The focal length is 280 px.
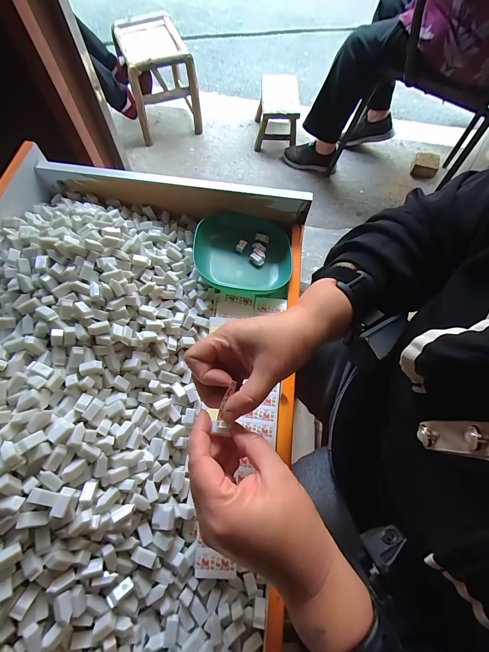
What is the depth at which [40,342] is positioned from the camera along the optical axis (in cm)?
29.1

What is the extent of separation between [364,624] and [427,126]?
6.558ft

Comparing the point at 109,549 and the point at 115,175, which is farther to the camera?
the point at 115,175

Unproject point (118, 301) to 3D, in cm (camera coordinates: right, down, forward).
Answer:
(-14.4, -2.7, 32.1)

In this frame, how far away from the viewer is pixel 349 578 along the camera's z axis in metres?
0.18

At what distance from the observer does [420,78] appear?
917 millimetres

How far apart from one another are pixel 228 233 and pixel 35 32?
23.23 inches

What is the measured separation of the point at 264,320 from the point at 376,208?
4.268 feet

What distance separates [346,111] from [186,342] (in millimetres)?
1269

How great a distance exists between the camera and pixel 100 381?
1.011 ft

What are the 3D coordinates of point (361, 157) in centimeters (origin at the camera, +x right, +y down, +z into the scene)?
(57.3, -82.9, 140.5)

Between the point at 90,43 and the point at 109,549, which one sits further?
the point at 90,43

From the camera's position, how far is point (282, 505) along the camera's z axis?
18.4 cm

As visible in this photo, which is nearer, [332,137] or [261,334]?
[261,334]

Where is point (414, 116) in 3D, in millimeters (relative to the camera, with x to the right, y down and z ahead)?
(927, -1149, 1569)

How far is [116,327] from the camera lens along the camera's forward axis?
0.32 metres

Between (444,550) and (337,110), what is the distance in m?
1.41

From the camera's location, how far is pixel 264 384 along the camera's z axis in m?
0.22

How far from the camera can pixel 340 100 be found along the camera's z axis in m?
1.09

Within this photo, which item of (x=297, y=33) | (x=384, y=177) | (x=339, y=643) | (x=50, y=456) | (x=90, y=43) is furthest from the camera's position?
(x=297, y=33)

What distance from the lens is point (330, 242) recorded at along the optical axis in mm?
1112

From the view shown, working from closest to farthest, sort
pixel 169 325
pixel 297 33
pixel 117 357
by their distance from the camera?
pixel 117 357
pixel 169 325
pixel 297 33

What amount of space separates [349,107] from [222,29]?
44.16 inches
